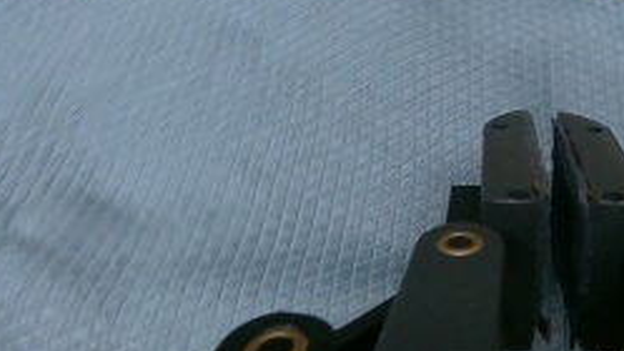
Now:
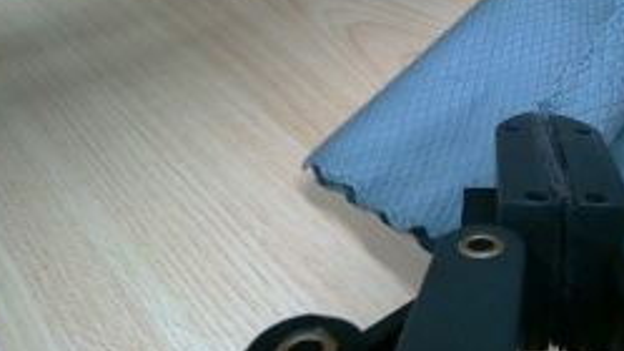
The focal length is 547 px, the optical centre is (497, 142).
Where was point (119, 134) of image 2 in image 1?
out of view
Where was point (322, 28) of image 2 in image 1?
out of view
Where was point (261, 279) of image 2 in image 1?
out of view
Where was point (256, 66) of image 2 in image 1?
out of view
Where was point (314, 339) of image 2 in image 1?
on the gripper
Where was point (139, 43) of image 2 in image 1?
out of view
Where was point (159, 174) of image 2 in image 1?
out of view
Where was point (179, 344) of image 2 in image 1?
out of view
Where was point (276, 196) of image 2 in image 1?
out of view
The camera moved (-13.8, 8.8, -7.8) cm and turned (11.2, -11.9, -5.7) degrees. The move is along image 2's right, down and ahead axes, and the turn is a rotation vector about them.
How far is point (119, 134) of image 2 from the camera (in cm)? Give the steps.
In image 1: out of view, so can't triangulate
Depth ≈ 18.4 cm
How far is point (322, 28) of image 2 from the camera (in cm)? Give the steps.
In image 1: out of view, so can't triangulate
Depth ≈ 20.6 cm
